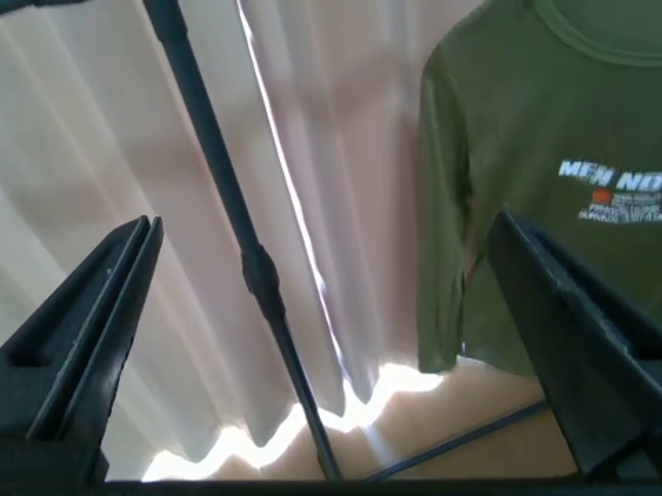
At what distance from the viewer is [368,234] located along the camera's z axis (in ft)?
2.766

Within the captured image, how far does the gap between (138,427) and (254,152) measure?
2.176ft

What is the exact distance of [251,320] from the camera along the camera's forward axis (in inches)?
33.77

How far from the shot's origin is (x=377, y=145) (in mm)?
740

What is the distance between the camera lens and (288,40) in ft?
1.949

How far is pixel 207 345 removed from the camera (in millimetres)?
854

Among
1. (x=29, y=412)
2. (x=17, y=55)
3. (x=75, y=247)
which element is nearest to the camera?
(x=29, y=412)

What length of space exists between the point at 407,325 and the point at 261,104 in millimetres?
621

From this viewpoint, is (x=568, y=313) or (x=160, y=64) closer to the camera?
(x=568, y=313)

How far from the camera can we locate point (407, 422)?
1099 millimetres

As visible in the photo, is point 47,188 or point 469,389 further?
point 469,389

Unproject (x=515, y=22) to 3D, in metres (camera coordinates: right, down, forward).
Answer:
(0.204, -0.252, 0.513)

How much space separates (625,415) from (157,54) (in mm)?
591

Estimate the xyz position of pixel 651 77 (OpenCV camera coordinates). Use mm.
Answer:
(312, -167, 461)

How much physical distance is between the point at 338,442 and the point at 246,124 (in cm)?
80.2

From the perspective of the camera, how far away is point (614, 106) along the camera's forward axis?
49.4cm

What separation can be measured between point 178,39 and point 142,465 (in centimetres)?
97.2

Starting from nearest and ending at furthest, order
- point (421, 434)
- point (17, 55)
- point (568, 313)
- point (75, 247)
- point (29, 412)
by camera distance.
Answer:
1. point (29, 412)
2. point (568, 313)
3. point (17, 55)
4. point (75, 247)
5. point (421, 434)

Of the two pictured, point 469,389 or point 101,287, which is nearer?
point 101,287

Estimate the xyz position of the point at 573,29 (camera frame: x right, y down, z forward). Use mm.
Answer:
(246, -224, 475)

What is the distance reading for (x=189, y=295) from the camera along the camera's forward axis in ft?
2.534

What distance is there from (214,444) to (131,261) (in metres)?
1.015

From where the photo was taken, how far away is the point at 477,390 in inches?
44.63
